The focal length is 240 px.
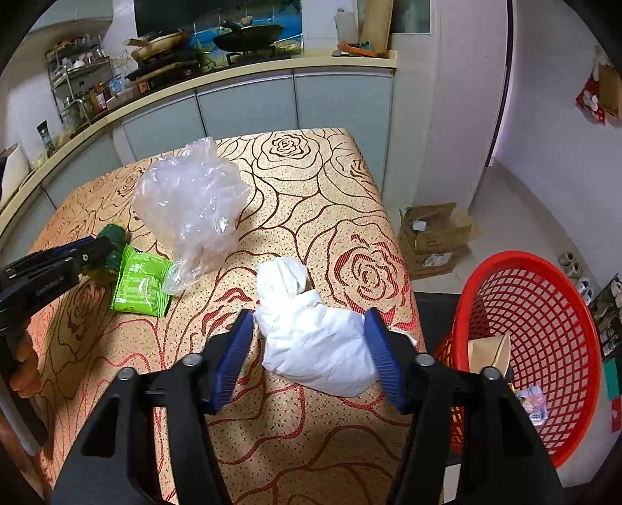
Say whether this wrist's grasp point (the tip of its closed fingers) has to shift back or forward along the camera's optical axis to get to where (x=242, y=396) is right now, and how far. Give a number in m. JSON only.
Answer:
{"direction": "back", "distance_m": 0.020}

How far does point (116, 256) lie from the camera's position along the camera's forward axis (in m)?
0.157

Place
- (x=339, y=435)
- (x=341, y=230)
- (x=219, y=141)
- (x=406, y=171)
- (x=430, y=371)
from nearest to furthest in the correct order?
(x=430, y=371) < (x=339, y=435) < (x=341, y=230) < (x=219, y=141) < (x=406, y=171)

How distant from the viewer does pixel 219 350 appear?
0.083 metres

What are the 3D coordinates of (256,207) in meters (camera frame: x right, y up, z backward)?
(-0.047, 0.044, -0.212)

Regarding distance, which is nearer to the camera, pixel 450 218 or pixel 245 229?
pixel 245 229

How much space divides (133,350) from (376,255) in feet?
0.616

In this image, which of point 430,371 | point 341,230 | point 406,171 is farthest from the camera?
point 406,171

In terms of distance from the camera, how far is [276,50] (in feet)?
2.540

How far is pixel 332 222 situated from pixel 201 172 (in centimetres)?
10.7

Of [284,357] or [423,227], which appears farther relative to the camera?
[423,227]

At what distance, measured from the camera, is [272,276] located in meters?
0.129

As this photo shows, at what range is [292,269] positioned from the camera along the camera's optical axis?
0.134 m

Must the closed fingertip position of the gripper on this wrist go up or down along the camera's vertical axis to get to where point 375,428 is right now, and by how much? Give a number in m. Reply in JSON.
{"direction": "down", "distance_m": 0.051}

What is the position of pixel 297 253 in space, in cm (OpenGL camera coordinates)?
(-0.8, 0.1, -17.2)

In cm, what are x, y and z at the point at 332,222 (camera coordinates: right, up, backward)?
(1.9, 2.6, -19.2)

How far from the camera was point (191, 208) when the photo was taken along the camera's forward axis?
0.461ft

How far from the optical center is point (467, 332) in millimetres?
124

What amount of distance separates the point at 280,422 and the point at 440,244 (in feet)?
2.826

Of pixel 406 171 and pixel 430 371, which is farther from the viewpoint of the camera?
pixel 406 171

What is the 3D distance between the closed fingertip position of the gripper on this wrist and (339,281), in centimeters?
3.7

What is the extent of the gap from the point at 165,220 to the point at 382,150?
0.996 metres

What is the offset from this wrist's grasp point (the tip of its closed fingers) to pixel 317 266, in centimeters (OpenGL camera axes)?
(0.4, 2.9, -3.5)

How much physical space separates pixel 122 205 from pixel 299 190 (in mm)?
247

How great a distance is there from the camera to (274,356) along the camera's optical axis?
10.0 cm

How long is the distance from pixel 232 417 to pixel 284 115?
0.912m

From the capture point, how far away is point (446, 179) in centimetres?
76.0
